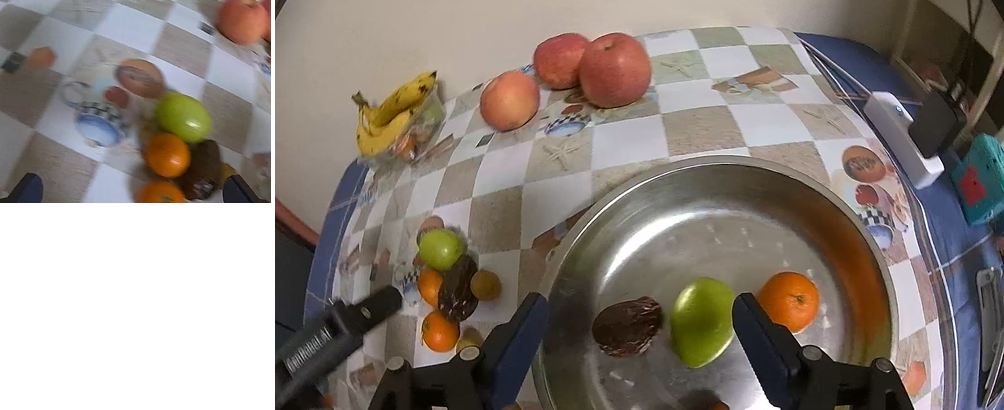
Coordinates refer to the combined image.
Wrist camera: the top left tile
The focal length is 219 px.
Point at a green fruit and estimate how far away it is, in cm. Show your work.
Location: (183, 117)
Edge pixels: (175, 135), (193, 98)
Span in pixels = sqrt((193 - 175)^2 + (135 - 98)^2) = 41 px
Real span: about 3.4 cm
Depth = focal length * real span / span in pixels = 219 * 3.4 / 41 = 18.2 cm
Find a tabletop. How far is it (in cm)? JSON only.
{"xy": [42, 88], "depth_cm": 19.2}
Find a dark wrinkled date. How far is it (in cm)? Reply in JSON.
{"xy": [202, 174], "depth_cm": 15.8}
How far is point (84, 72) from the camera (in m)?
0.205
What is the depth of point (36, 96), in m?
0.188
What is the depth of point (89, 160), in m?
0.175
